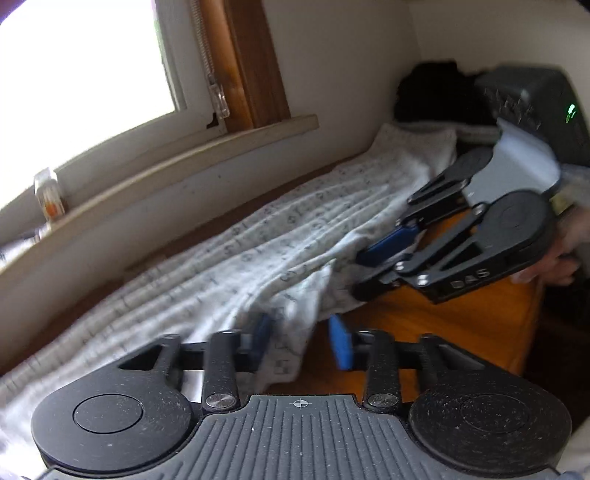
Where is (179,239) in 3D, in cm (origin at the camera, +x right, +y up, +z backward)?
(-18.6, 1.7, -39.4)

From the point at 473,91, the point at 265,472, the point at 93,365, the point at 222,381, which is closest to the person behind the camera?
the point at 265,472

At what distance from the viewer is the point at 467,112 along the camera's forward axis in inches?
19.15

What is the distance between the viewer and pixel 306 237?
0.292 metres

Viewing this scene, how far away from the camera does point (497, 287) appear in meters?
0.201

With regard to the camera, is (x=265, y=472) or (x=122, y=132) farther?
(x=122, y=132)

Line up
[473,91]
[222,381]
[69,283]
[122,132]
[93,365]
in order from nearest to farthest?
1. [222,381]
2. [93,365]
3. [69,283]
4. [122,132]
5. [473,91]

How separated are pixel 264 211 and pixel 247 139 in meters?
0.130

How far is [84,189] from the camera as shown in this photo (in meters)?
0.356

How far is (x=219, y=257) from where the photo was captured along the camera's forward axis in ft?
0.951

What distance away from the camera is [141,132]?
398mm

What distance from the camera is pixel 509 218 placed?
0.111m

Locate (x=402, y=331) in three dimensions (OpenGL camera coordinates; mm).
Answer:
(78, -63, -198)

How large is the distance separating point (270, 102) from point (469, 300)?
419 mm

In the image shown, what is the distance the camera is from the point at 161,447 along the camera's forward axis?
42 millimetres

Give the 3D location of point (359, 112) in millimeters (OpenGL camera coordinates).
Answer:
(135, 323, -575)

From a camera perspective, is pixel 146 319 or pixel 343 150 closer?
pixel 146 319

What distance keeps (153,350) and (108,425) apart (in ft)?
0.126

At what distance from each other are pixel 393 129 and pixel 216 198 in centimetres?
44.0

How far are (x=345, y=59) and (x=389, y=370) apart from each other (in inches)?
24.96

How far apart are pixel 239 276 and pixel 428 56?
904mm

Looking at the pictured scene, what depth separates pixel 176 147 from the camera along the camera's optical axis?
0.450 m

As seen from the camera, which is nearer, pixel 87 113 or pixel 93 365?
pixel 93 365
